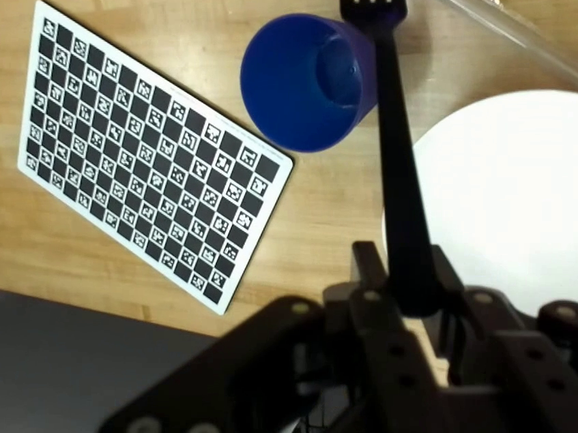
Q: What's the range from the camera to the held black fork at (396, 144)?
A: About 16.9 centimeters.
Q: Looking at this photo, what's the depth of the spot at (214, 174)?
A: The depth is 46.9 centimeters.
Q: Quick sanity check: the white bowl at (557, 206) more than 60 centimeters out from the camera? Return a boolean.
A: False
Q: I want to know how far the held black fork at (396, 144) is from the white bowl at (557, 206).
A: It comes to 21.3 centimeters.
Q: What's the depth of the spot at (308, 193) in this frame?
A: 43.3 centimeters from the camera.
Q: Compared to the spot at (485, 121), how much farther from the lens is the spot at (26, 71)?
A: The spot at (26, 71) is farther by 24.4 centimeters.
Q: Estimate depth: the spot at (147, 73).
A: I'd estimate 46.5 centimeters.
